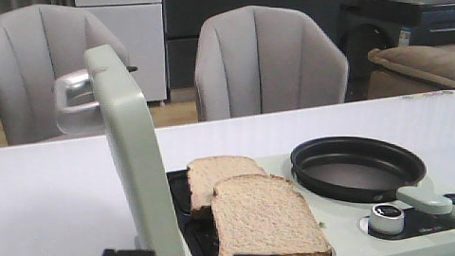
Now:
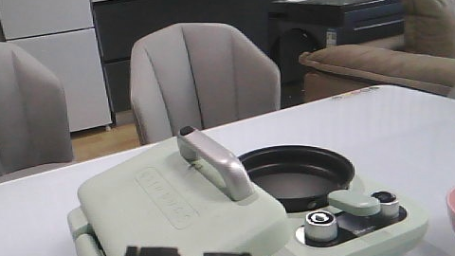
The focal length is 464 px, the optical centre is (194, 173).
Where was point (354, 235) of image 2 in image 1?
[420, 233]
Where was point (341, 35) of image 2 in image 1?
[416, 35]
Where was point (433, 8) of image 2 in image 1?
out of view
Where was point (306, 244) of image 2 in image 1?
[369, 234]
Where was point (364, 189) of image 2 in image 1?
[434, 189]
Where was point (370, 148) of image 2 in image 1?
[439, 152]
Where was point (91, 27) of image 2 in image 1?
[158, 3]
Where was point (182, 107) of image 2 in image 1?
[243, 90]
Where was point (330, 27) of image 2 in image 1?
[405, 26]
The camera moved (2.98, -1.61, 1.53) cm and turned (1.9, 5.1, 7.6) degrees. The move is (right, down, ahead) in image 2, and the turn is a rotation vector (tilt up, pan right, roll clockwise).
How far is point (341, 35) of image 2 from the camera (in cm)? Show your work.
In image 1: (416, 35)
Lens distortion: small
With the camera's turn undone = (416, 35) rotated by (-1.9, -5.1, -7.6) degrees = (347, 32)
Disparity in x = 347 - 341 = 6 px, too small to triangulate
Depth ≈ 204.5 cm
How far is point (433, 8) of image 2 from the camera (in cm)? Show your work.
In image 1: out of view, so can't triangulate
Depth ≈ 180.1 cm
